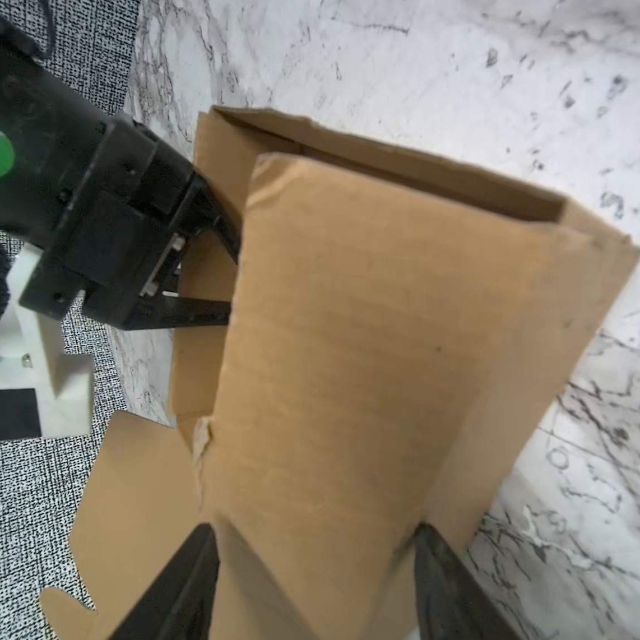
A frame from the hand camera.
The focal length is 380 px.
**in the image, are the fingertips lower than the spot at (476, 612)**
No.

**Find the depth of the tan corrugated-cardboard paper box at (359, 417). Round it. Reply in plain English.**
It's 3 in away.

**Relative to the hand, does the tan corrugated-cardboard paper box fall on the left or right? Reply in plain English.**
Right, judging by the image.

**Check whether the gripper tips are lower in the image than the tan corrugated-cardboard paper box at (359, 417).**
Yes.

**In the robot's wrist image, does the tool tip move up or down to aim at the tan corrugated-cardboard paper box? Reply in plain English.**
Needs to go up.

